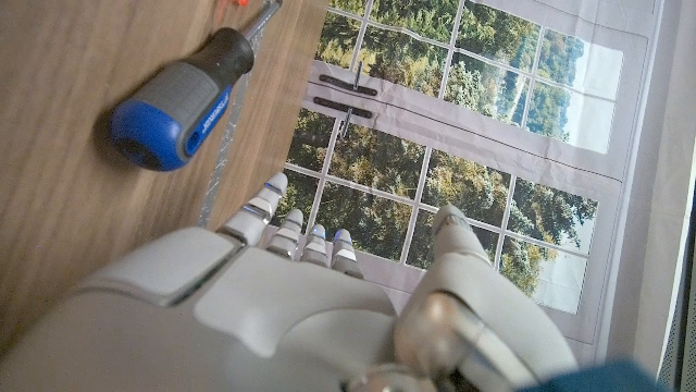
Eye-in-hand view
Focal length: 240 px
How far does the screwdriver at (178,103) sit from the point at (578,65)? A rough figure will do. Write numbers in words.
thirty-one inches
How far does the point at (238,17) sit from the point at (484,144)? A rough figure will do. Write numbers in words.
twenty inches
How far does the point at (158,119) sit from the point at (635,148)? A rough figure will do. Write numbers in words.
thirty-four inches
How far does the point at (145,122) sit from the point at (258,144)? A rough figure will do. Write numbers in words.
eight inches
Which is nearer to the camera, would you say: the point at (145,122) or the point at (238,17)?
the point at (145,122)
